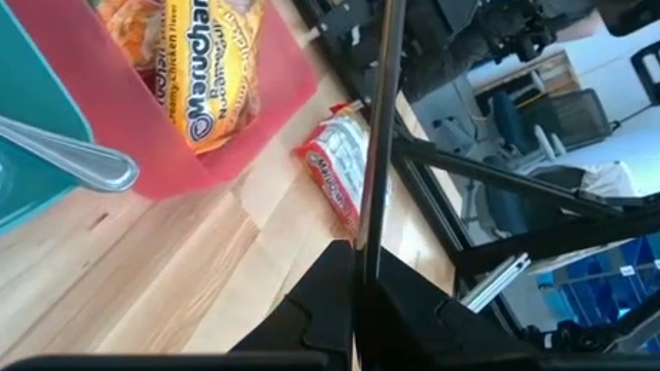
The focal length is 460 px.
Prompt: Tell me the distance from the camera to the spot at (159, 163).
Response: I'd say 26.9 centimeters.

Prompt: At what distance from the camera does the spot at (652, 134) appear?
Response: About 365.7 centimeters from the camera.

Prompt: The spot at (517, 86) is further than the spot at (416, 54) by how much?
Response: It's 331.8 centimeters deeper.

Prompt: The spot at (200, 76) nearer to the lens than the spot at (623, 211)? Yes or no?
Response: Yes.

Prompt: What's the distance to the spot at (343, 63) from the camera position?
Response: Maybe 59.0 centimeters.

